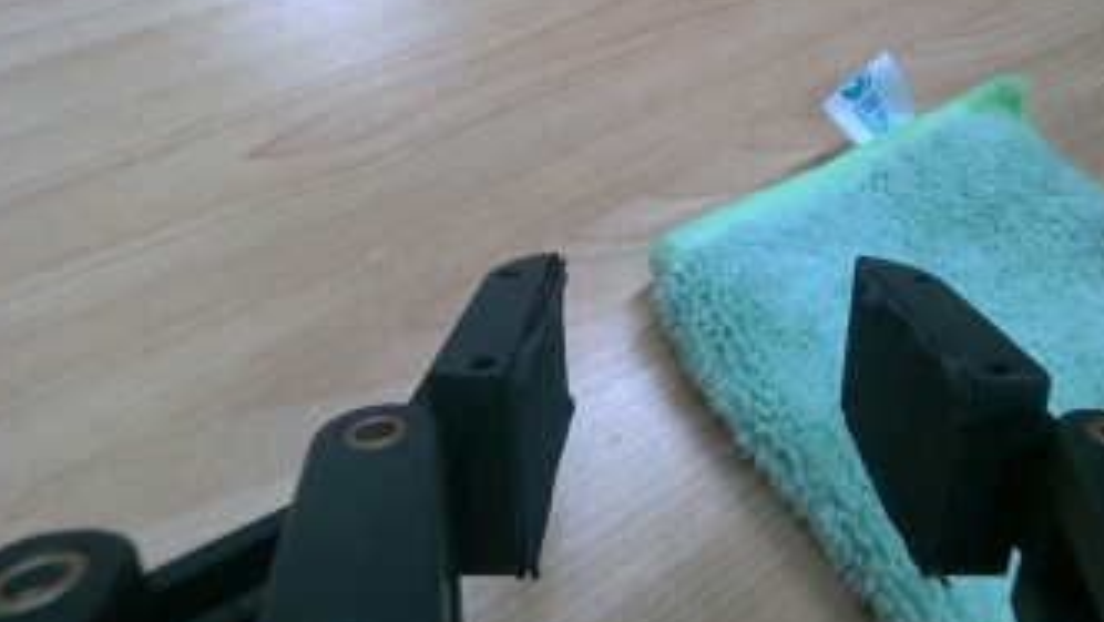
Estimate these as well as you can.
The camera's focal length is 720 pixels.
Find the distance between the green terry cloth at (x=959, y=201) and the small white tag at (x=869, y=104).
about 1.3 inches

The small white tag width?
about 0.8 inches

